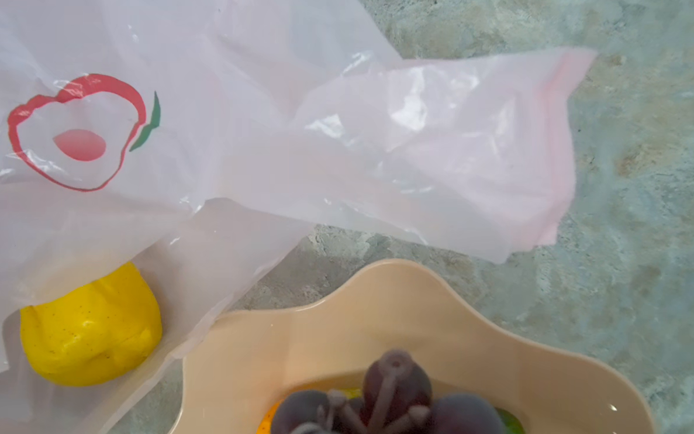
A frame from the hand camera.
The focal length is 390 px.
the point at <310, 240> observed depth:
258 mm.
the point at <435, 285> observed depth:
168 mm.
viewer distance to the point at <628, 119>:
236 mm.
Euclidean the point at <449, 7>–the point at <346, 245>:
170 mm.
3D distance between the point at <366, 252> and the point at <628, 119>:
171 mm.
